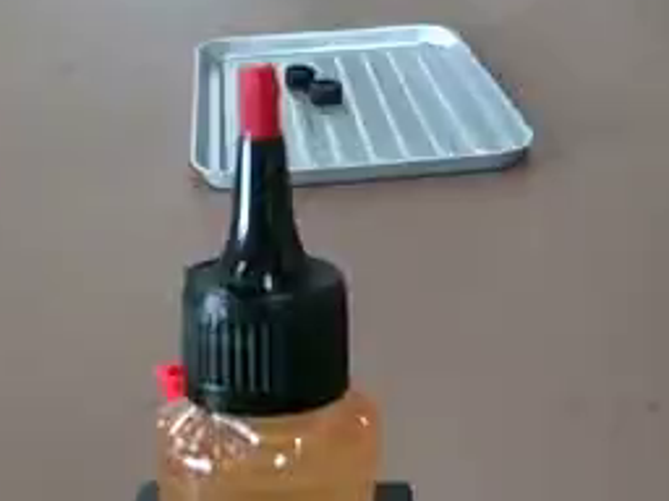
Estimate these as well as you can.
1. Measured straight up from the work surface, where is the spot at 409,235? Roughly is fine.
0.00 m
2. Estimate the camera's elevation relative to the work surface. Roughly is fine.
0.24 m
